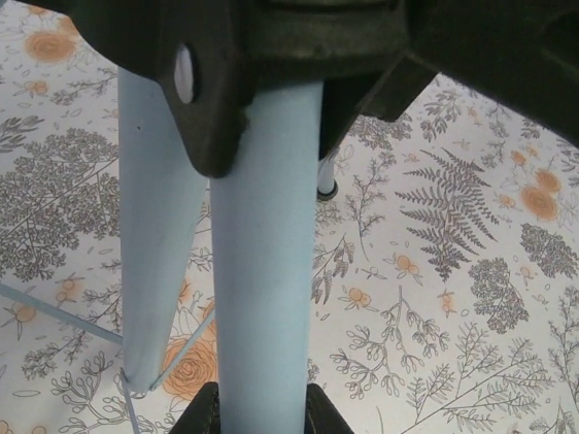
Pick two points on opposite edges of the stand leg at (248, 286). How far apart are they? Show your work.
Actual span ≈ 1.4 cm
Edge pixels: (215, 285), (309, 290)
Span in pixels = √((309 - 215)² + (290 - 285)²) = 94 px
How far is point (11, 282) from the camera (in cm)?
27.7
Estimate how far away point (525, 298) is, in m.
0.377
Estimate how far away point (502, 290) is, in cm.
37.4
